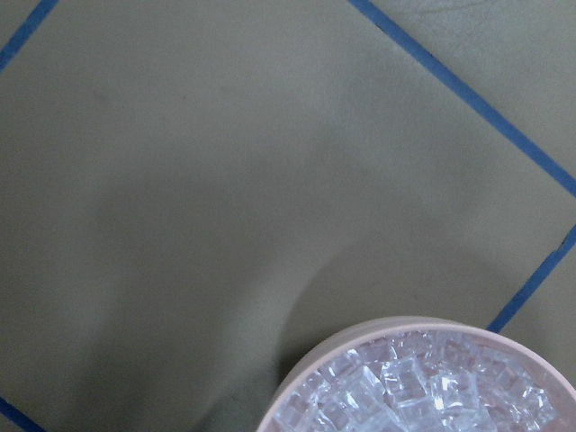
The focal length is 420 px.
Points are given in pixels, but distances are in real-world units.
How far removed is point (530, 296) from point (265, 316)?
0.204 meters

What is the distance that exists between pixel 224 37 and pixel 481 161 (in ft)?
0.685

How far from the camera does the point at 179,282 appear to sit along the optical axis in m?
0.310

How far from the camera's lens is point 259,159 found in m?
0.305

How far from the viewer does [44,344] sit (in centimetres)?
31.0

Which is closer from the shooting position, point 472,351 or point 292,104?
point 472,351

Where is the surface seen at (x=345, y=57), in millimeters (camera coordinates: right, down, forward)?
(41, -114, 301)

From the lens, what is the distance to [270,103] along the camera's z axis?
30.2 cm

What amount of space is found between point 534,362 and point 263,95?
239 millimetres

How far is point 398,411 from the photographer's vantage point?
264mm

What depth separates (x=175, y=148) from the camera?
0.994ft

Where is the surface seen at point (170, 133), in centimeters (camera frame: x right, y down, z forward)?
(-8.6, -5.9, 30.2)

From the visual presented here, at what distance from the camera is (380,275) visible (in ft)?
1.028

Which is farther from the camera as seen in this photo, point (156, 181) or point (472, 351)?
point (156, 181)

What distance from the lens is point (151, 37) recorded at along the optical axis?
297mm

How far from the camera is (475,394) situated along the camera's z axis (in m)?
0.266

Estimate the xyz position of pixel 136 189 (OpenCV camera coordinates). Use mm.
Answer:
(-112, -18, 304)

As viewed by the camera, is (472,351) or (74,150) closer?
(472,351)

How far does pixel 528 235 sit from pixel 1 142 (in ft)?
1.297

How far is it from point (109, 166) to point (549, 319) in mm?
352

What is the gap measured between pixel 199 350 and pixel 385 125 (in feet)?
0.713
